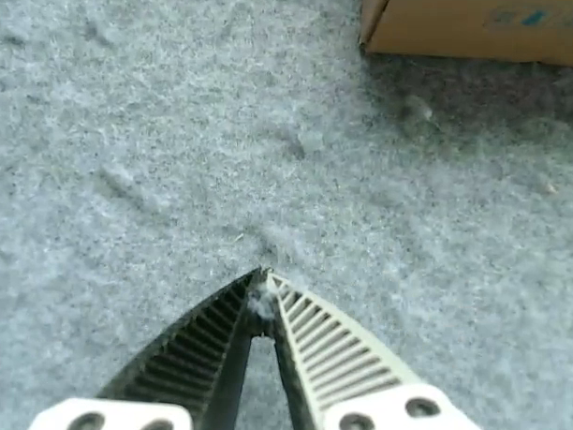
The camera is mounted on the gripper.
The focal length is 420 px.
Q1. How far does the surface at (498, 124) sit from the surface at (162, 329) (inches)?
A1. About 5.3in.

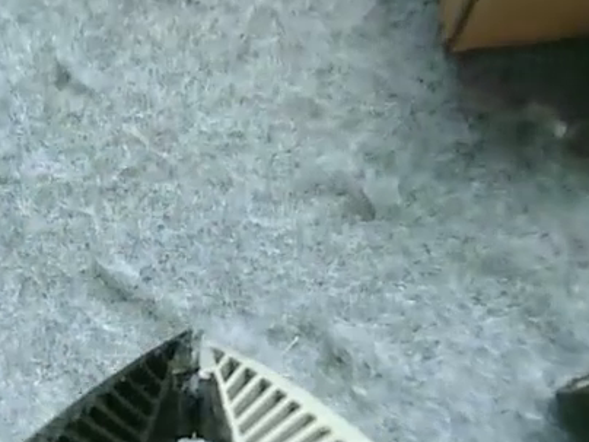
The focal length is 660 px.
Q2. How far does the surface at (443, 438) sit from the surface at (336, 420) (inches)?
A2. About 2.1in.

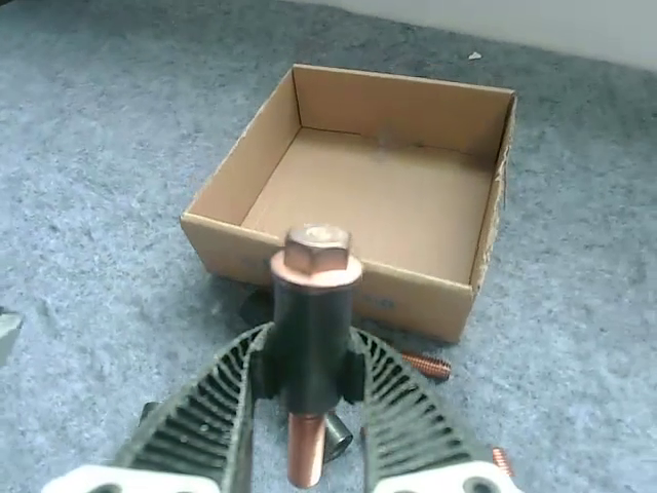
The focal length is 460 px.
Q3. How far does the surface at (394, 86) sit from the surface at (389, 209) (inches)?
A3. About 3.2in.

